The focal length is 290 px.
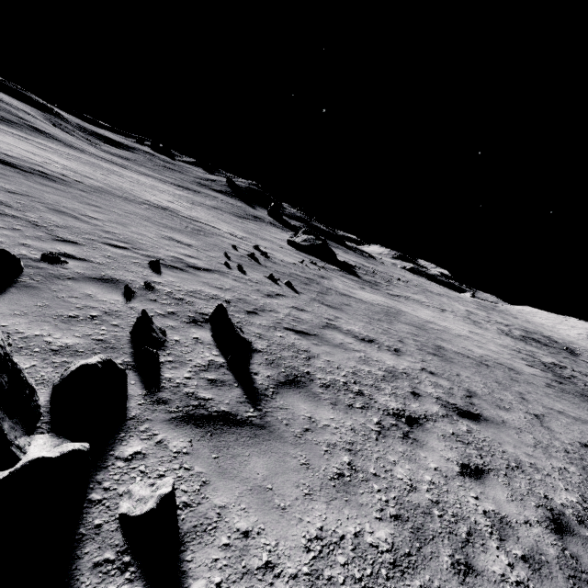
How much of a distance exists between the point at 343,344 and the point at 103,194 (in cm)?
1438

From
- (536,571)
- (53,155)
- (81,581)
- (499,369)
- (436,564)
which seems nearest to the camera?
(81,581)

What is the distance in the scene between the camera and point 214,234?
16922 millimetres

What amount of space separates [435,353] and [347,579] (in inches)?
376

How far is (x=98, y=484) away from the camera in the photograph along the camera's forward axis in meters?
2.24

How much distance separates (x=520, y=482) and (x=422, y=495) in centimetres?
242

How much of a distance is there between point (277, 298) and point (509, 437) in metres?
6.65

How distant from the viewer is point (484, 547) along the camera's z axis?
3.16 m

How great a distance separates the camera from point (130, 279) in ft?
20.2

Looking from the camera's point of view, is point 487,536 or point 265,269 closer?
point 487,536

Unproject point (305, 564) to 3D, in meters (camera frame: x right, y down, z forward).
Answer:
(0.09, 2.11, 2.29)

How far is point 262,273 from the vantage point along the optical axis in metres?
12.0

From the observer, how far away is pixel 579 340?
5138 centimetres

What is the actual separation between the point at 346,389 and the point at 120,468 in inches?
150

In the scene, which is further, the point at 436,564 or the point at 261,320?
the point at 261,320

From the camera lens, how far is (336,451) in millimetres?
3676

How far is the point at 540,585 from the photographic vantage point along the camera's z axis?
2973mm

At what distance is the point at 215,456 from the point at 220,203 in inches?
2090

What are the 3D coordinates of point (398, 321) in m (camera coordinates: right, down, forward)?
(4.89, 1.27, 13.79)

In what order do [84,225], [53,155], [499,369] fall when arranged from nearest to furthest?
[84,225] < [499,369] < [53,155]

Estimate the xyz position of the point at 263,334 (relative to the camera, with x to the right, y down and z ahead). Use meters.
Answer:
(-0.65, 0.86, 6.20)

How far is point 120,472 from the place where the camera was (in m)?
2.39
